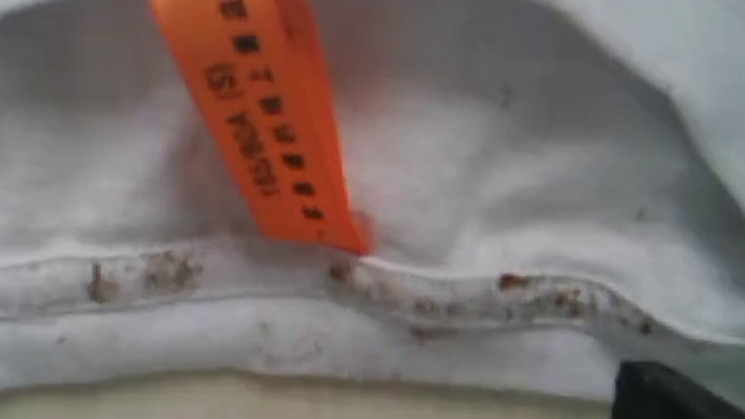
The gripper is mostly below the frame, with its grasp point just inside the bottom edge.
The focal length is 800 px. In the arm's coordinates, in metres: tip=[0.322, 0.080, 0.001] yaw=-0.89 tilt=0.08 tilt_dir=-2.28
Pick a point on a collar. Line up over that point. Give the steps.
Collar: at (263, 304)
Spot straight below the gripper: (301, 358)
Offset right in the image ~ -0.006 m
Offset up in the image ~ 0.011 m
Image right, in the arm's axes = (cos(yaw), sin(yaw)) = (cos(-0.89), sin(-0.89)) = (0.629, -0.777)
Image up, in the arm's axes = (-sin(yaw), cos(yaw)) = (0.777, 0.629)
Move = offset right * image right + offset up * image up = -0.006 * (0.629, -0.777) + 0.011 * (0.777, 0.629) = (0.005, 0.012) m
Target = tip + move = (0.322, 0.080) + (0.005, 0.012) = (0.327, 0.092) m
Distance to move = sqrt(0.005**2 + 0.012**2) = 0.013 m
Lined up before the move (within 0.02 m)? 0.013 < 0.02, so yes
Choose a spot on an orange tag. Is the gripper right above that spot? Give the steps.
Orange tag: at (263, 95)
Spot straight below the gripper: (301, 358)
Offset right in the image ~ -0.005 m
Offset up in the image ~ 0.049 m
Image right, in the arm's axes = (cos(yaw), sin(yaw)) = (cos(-0.89), sin(-0.89)) = (0.629, -0.777)
Image up, in the arm's axes = (-sin(yaw), cos(yaw)) = (0.777, 0.629)
Move = offset right * image right + offset up * image up = -0.005 * (0.629, -0.777) + 0.049 * (0.777, 0.629) = (0.035, 0.035) m
Target = tip + move = (0.322, 0.080) + (0.035, 0.035) = (0.357, 0.115) m
Distance to move = sqrt(0.035**2 + 0.035**2) = 0.049 m
Lined up (within 0.02 m)? 0.049 >= 0.02, so no
